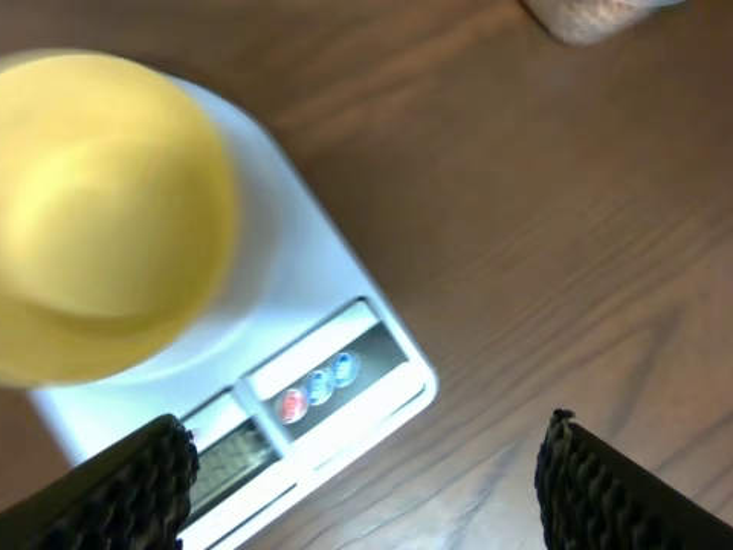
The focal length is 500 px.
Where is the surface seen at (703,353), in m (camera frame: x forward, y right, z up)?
(0.261, 0.180, -0.042)

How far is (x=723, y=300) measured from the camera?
10.48 inches

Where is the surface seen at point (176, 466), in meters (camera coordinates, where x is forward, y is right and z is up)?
(0.093, -0.036, -0.036)

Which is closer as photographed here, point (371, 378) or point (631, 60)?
point (371, 378)

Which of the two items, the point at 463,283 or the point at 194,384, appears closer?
the point at 194,384

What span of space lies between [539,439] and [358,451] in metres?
0.09

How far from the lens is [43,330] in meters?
0.20

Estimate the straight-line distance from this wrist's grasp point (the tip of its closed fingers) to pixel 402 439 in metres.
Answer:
0.16

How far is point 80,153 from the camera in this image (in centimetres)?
21.2

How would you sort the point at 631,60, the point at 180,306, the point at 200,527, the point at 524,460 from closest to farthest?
1. the point at 180,306
2. the point at 200,527
3. the point at 524,460
4. the point at 631,60

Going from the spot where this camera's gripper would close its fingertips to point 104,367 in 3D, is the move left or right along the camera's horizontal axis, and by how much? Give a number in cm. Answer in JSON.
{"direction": "left", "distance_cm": 8.9}

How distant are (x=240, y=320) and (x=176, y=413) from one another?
0.05 meters

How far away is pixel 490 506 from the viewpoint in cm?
24.3

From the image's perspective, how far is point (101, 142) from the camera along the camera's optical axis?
213 mm

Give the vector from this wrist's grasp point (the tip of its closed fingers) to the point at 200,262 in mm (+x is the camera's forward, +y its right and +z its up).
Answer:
(109, -68, 39)

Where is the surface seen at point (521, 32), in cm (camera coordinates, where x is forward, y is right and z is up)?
(28.4, 9.0, 14.0)

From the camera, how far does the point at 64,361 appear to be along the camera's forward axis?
0.18 m

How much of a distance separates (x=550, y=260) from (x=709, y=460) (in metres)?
0.13

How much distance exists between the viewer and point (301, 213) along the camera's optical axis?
0.777 ft

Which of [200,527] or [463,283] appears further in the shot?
[463,283]

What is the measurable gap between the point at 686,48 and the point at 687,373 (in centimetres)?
19.0

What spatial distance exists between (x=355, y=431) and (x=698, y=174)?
23.8cm

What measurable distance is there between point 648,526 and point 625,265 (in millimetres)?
229

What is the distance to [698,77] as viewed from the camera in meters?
0.29

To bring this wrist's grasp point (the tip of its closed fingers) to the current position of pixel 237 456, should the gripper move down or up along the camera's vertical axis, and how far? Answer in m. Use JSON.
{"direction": "down", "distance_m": 0.047}

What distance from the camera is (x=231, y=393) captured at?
0.733ft

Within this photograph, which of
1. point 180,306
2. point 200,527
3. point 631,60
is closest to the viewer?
point 180,306
